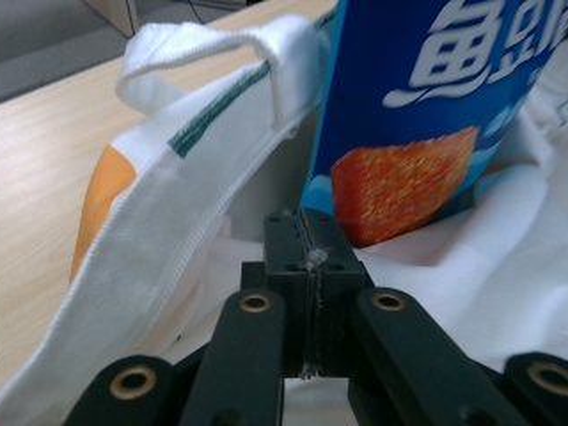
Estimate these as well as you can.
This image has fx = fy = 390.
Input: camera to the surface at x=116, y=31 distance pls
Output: Roughly 146.4 cm.
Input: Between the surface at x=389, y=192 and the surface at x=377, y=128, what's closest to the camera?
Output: The surface at x=377, y=128.
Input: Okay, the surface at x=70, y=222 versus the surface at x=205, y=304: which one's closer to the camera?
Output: The surface at x=205, y=304.
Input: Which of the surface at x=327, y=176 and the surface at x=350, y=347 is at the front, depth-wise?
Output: The surface at x=350, y=347.
